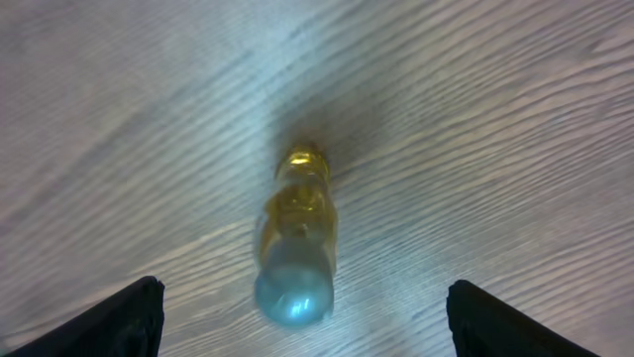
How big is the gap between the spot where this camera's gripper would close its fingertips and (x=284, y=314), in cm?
3.6

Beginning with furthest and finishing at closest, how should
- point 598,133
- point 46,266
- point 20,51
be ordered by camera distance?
point 46,266
point 598,133
point 20,51

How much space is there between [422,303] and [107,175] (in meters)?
0.312

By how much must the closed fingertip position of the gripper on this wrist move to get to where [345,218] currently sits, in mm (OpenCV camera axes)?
(28, 2, 192)

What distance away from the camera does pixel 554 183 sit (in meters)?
0.282

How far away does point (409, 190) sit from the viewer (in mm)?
281

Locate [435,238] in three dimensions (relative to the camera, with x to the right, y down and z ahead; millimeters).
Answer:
(111, 56, 293)

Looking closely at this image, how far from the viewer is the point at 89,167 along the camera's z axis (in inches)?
10.74

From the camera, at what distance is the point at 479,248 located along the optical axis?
0.972ft

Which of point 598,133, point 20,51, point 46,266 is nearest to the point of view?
point 20,51

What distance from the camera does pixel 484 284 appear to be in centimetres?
30.6

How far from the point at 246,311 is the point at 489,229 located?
242 millimetres

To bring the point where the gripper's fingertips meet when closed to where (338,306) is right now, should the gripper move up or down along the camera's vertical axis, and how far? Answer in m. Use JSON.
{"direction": "down", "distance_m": 0.091}

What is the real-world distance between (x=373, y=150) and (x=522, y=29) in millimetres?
148

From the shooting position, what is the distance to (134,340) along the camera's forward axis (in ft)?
0.264

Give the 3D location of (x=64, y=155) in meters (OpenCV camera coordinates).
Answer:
(-0.212, -0.019, 0.270)

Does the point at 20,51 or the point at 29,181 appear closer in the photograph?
the point at 20,51

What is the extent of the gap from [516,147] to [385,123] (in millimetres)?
115

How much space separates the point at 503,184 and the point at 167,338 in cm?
35.0

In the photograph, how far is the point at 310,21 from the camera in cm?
24.6

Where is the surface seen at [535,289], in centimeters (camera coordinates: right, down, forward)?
(21.4, 10.9, 30.8)

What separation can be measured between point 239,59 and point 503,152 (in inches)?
9.20

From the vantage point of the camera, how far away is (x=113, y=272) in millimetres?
298

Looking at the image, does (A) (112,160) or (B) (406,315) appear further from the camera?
(B) (406,315)

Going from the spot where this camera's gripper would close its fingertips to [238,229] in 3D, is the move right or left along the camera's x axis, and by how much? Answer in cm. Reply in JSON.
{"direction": "left", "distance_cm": 6.8}

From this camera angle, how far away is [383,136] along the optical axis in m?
0.269
